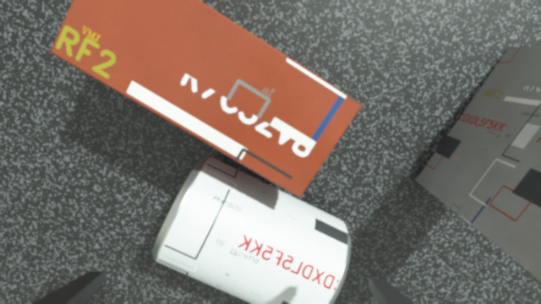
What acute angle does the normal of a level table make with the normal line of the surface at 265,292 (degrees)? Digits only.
16
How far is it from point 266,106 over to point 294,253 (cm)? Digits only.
8.8
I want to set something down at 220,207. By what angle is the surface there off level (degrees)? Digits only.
40
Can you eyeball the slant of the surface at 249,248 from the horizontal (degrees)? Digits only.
17
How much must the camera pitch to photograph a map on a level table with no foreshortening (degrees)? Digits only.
14
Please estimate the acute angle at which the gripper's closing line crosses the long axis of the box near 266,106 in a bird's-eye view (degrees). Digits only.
30
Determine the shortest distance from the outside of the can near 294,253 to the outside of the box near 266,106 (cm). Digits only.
1.6
